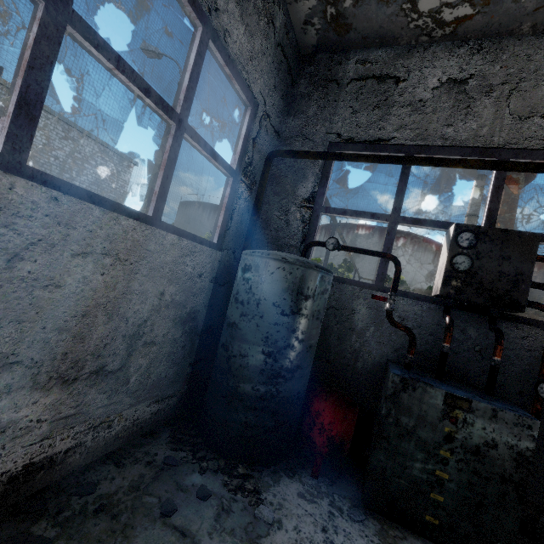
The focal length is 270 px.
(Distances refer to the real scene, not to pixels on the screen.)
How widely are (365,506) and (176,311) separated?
130 inches

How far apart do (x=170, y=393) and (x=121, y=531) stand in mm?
1705

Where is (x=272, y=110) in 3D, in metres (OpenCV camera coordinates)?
(0.01, -2.89, 4.88)

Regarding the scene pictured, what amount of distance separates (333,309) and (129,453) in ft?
11.1

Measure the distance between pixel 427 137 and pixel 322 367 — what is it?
4.15 m

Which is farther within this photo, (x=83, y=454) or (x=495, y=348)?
(x=495, y=348)

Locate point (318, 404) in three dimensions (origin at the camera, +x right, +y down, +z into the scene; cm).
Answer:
(62, 178, 367)

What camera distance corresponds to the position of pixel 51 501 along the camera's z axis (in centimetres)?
238

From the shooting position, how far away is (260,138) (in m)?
4.70

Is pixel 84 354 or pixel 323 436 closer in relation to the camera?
pixel 84 354

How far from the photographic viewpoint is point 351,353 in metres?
4.41

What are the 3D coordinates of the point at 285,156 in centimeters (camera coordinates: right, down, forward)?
(22, -195, 459)

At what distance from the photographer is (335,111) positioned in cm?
504

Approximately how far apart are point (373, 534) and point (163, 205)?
4.24m

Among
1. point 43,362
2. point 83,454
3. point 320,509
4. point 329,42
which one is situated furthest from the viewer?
point 329,42

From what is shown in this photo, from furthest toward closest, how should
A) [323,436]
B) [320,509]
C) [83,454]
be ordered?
[323,436] > [320,509] > [83,454]

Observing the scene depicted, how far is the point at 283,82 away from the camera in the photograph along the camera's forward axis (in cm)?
502

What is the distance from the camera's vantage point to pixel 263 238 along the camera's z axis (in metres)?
5.22

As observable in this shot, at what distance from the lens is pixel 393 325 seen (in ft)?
12.7

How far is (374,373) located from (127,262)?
3809mm

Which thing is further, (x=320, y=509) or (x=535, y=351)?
(x=535, y=351)

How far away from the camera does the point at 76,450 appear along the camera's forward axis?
107 inches

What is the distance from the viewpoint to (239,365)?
3.52m
